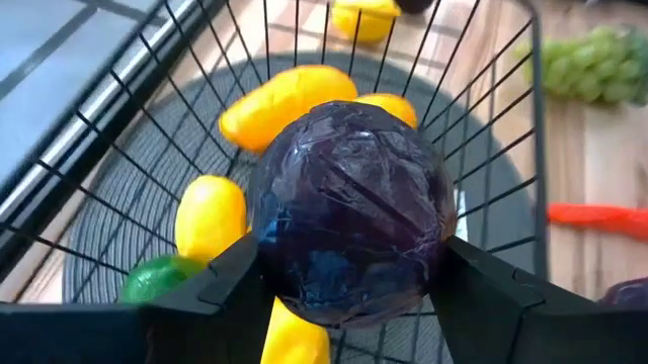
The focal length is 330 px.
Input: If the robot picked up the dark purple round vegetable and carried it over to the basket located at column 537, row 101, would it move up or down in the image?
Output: Up.
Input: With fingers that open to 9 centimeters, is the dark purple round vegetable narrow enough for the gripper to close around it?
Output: Yes.
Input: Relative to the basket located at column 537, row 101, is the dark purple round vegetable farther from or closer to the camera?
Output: Closer.
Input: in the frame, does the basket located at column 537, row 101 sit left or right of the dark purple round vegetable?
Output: Right.
